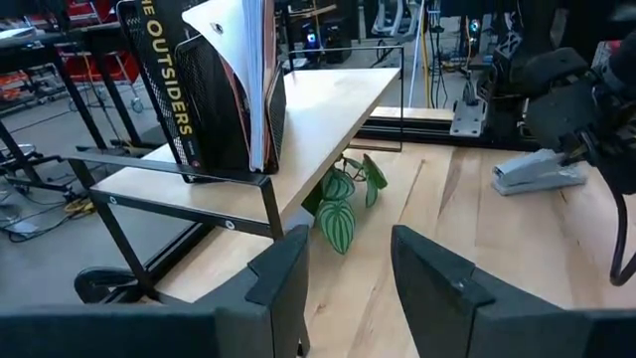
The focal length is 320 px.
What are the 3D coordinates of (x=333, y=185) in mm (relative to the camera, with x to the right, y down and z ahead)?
(14, 4, 368)

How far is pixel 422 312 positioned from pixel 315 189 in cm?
27.3

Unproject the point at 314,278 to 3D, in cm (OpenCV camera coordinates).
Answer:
(-0.7, 10.8, 35.7)

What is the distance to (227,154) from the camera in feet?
0.94

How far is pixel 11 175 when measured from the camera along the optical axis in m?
2.30

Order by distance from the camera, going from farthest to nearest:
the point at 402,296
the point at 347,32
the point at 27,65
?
the point at 347,32, the point at 27,65, the point at 402,296

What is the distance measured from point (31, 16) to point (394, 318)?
2.72 meters

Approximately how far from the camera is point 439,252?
0.08m

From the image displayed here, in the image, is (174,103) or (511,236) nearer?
(174,103)

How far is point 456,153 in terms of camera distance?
1.808 feet

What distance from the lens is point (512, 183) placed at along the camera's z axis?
435 mm

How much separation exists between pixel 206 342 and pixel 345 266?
0.34 meters

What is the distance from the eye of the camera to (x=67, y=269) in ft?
5.05

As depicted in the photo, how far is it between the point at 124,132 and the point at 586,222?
10.373 feet

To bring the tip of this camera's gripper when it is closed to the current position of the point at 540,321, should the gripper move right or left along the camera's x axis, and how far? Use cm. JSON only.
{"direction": "right", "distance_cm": 2.0}

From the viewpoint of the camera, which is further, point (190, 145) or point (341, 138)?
point (341, 138)

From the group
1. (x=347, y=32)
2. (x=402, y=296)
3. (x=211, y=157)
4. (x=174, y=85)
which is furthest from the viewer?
(x=347, y=32)

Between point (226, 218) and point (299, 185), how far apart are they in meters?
0.06

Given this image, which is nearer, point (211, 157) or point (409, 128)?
point (211, 157)

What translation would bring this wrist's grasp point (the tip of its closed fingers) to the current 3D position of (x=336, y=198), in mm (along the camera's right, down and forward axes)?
(7, -1, 247)

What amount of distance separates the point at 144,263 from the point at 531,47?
1.946 ft

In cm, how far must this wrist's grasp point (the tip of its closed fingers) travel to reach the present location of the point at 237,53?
16.2

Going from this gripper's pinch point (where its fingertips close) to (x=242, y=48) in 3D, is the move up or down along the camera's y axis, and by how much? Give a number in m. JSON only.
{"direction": "up", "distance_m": 0.110}

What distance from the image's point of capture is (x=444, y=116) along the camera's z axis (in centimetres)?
66.6

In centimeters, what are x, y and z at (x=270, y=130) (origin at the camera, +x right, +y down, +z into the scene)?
(-3.9, -4.0, 25.1)

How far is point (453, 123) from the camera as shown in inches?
23.63

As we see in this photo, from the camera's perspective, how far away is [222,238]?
43.7cm
